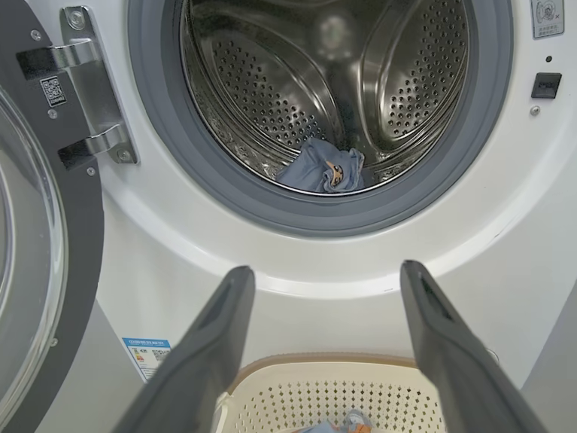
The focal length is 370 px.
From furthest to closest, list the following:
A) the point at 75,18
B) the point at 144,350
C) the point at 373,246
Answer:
the point at 144,350 > the point at 373,246 > the point at 75,18

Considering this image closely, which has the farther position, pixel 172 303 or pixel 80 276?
pixel 172 303

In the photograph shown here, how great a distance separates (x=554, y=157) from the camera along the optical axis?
30.1 centimetres

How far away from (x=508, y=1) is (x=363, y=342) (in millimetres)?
396

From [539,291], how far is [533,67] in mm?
251

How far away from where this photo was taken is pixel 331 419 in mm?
507

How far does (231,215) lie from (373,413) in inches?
13.15

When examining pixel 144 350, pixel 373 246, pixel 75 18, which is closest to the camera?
pixel 75 18

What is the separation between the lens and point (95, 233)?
341 mm

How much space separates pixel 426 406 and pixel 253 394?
219mm

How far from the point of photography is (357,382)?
1.538 ft

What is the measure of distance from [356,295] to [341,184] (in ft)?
0.466

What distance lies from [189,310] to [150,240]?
4.44 inches

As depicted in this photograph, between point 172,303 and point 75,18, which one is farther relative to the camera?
point 172,303

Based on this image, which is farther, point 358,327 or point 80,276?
point 358,327

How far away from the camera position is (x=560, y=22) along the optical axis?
0.810 feet

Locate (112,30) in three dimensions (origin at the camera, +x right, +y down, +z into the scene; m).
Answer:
(-0.137, -0.145, 0.296)

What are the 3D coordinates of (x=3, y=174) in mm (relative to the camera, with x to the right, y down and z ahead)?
(-173, -26, 240)

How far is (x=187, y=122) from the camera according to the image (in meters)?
0.357

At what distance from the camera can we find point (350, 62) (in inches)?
22.88

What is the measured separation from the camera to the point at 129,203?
0.389 meters

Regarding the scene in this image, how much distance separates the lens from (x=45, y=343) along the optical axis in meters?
0.231

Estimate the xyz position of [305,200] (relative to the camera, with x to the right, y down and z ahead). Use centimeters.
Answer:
(2.0, -1.8, 42.8)
